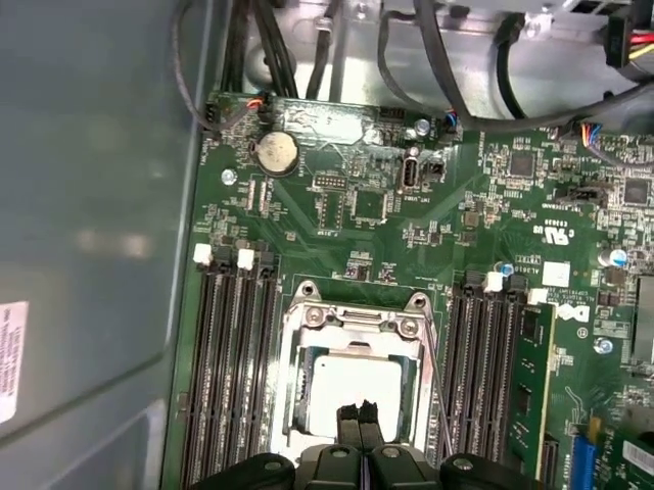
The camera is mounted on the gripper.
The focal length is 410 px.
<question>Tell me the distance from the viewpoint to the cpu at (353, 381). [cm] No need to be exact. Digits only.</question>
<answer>19</answer>
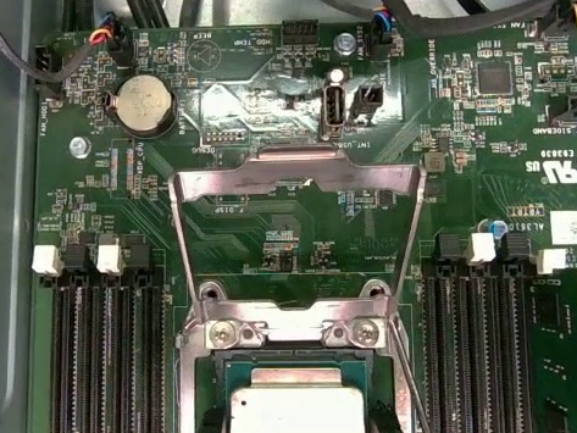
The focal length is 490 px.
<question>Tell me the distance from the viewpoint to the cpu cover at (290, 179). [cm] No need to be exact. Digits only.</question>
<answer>17</answer>
